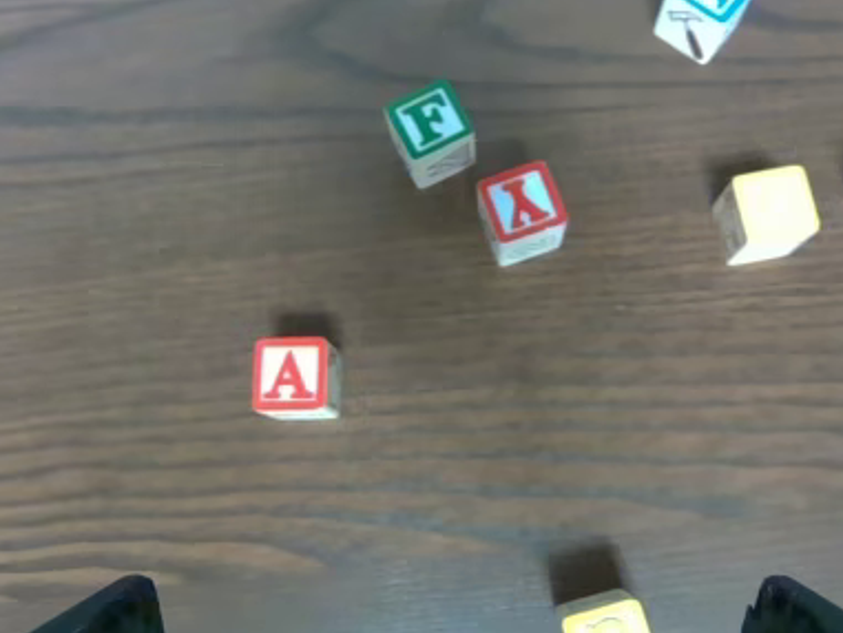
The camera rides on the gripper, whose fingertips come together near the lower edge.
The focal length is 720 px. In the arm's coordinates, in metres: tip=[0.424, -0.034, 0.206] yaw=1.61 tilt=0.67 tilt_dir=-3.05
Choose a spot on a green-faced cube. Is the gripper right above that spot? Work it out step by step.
Green-faced cube: pixel (430, 127)
Where the gripper would land: (464, 552)
Offset right in the image ≈ -0.015 m
Offset up in the image ≈ 0.176 m
Image right, in the arm's axes = (cos(yaw), sin(yaw)) = (cos(1.61), sin(1.61)) = (-0.039, 0.999)
Image up, in the arm's axes = (-sin(yaw), cos(yaw)) = (-0.999, -0.039)
Move = offset right × image right + offset up × image up = -0.015 × (-0.039, 0.999) + 0.176 × (-0.999, -0.039) = (-0.175, -0.022) m
Target = tip + move = (0.424, -0.034) + (-0.175, -0.022) = (0.249, -0.056) m
Length of the move = √((-0.175)² + (-0.022)²) = 0.176 m
Lined up (within 0.02 m)? 0.176 ≥ 0.02, so no
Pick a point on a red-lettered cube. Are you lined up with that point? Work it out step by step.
Red-lettered cube: pixel (297, 386)
Where the gripper would land: (464, 552)
Offset right in the image ≈ -0.068 m
Offset up in the image ≈ 0.065 m
Image right, in the arm's axes = (cos(yaw), sin(yaw)) = (cos(1.61), sin(1.61)) = (-0.039, 0.999)
Image up, in the arm's axes = (-sin(yaw), cos(yaw)) = (-0.999, -0.039)
Move = offset right × image right + offset up × image up = -0.068 × (-0.039, 0.999) + 0.065 × (-0.999, -0.039) = (-0.062, -0.070) m
Target = tip + move = (0.424, -0.034) + (-0.062, -0.070) = (0.362, -0.104) m
Length of the move = √((-0.062)² + (-0.070)²) = 0.094 m
Lined up (within 0.02 m)? 0.094 ≥ 0.02, so no
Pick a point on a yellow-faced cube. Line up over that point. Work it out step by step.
Yellow-faced cube: pixel (602, 618)
Where the gripper would land: (464, 552)
Offset right in the image ≈ 0.052 m
Offset up in the image ≈ -0.022 m
Image right, in the arm's axes = (cos(yaw), sin(yaw)) = (cos(1.61), sin(1.61)) = (-0.039, 0.999)
Image up, in the arm's axes = (-sin(yaw), cos(yaw)) = (-0.999, -0.039)
Move = offset right × image right + offset up × image up = 0.052 × (-0.039, 0.999) + (-0.022) × (-0.999, -0.039) = (0.020, 0.053) m
Target = tip + move = (0.424, -0.034) + (0.020, 0.053) = (0.444, 0.019) m
Length of the move = √(0.020² + 0.053²) = 0.057 m
Lined up before the move (within 0.02 m)? 0.057 ≥ 0.02, so no
